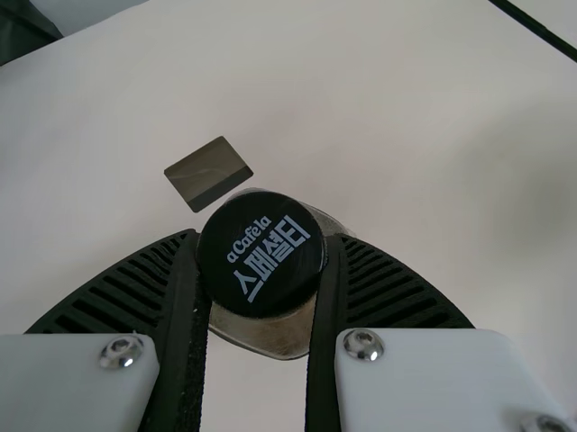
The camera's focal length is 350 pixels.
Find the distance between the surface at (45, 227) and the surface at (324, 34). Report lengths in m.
about 0.324 metres

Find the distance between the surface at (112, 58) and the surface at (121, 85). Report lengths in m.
about 0.040 metres

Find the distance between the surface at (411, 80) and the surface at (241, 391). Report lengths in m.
about 0.321 metres

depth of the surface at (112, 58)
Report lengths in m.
about 0.353 metres

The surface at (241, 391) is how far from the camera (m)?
about 0.241 metres

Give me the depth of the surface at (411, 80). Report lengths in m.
about 0.354 metres

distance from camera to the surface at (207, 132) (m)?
about 0.321 metres

